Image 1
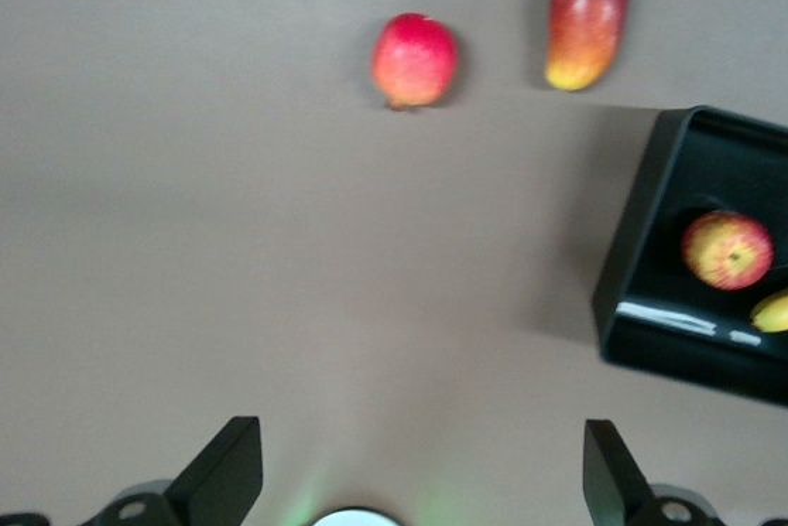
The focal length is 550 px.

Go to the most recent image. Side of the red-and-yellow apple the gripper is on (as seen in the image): left
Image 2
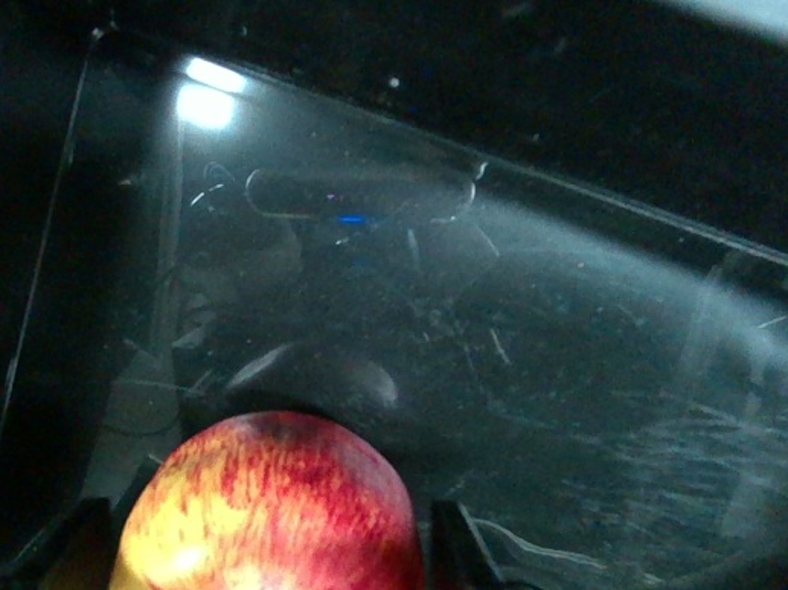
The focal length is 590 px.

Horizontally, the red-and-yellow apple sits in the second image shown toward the left.
